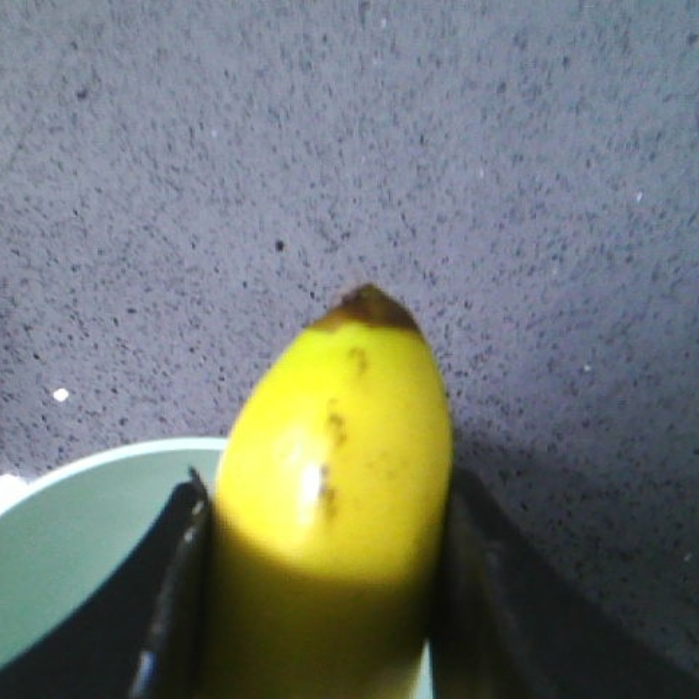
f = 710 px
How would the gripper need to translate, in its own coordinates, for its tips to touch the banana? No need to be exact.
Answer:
4 millimeters to the right, then 24 millimeters up, then 20 millimeters back.
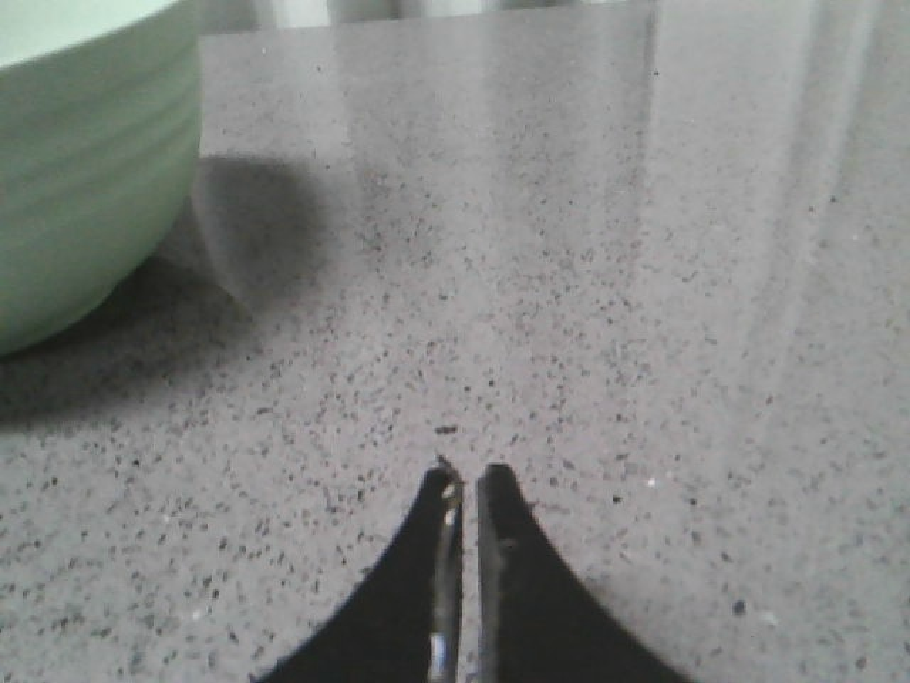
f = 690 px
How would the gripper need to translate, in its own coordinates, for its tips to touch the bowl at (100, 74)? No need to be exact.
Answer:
91 millimeters to the left, then 68 millimeters up, then 92 millimeters forward.
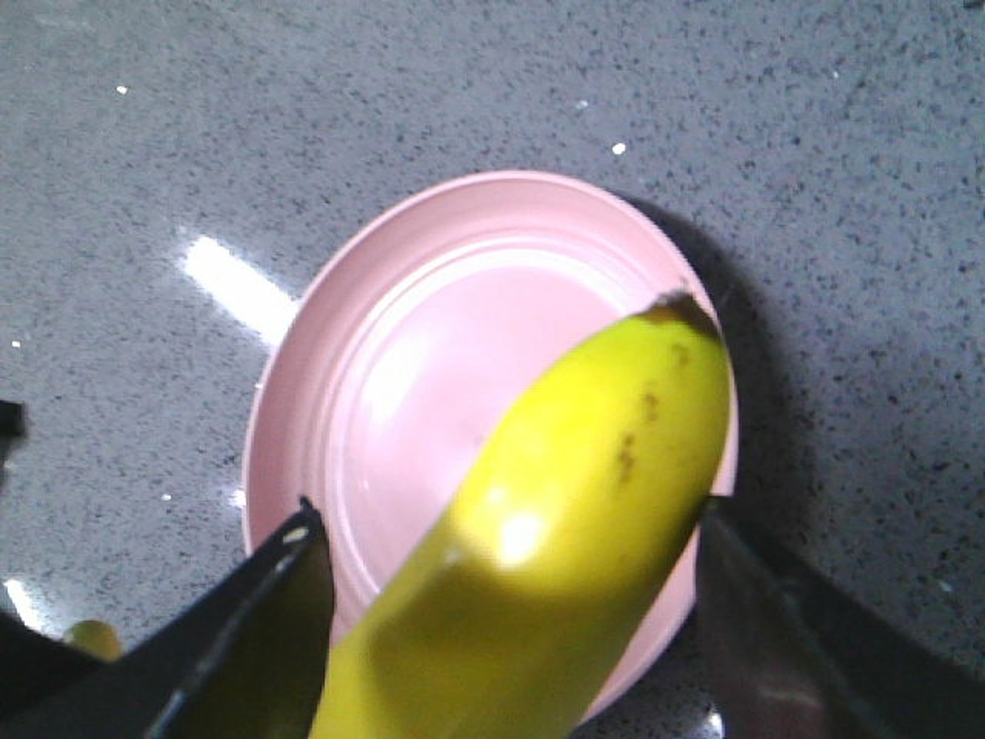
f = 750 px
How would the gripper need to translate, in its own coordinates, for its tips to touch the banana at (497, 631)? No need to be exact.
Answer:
1 millimeter to the left, then 4 millimeters down, then 11 millimeters back.
